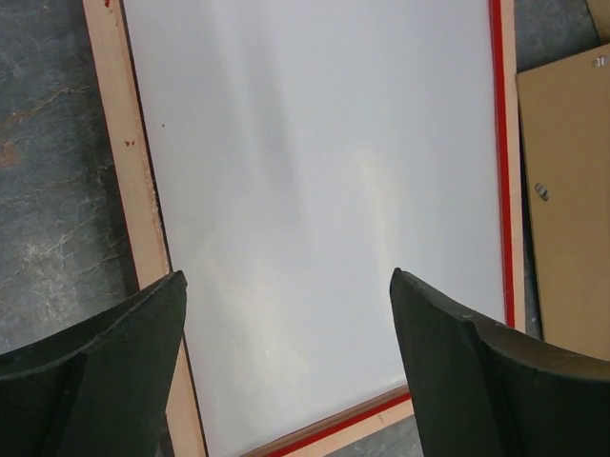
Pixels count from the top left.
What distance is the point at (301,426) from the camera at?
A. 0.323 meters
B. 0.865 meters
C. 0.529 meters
A
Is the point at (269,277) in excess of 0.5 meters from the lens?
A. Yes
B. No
B
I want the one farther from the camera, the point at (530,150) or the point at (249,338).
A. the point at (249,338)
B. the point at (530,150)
B
